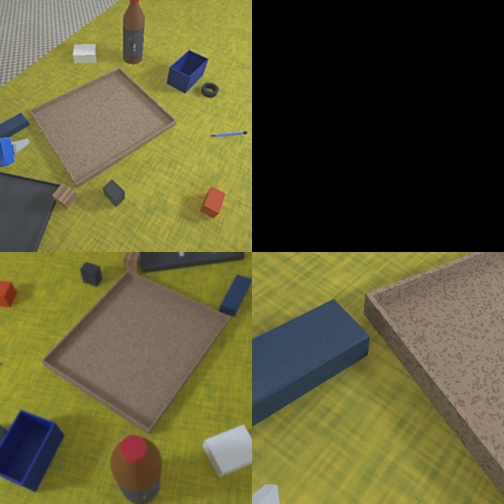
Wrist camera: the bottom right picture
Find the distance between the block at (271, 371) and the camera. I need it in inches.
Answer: 8.0 inches
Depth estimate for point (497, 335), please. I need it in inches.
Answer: 10.2 inches
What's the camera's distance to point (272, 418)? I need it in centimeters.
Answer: 21.5 centimeters
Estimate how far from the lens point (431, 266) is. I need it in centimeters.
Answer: 29.4 centimeters
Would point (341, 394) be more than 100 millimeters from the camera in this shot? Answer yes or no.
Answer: Yes
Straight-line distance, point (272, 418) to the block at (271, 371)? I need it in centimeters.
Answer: 3.0 centimeters
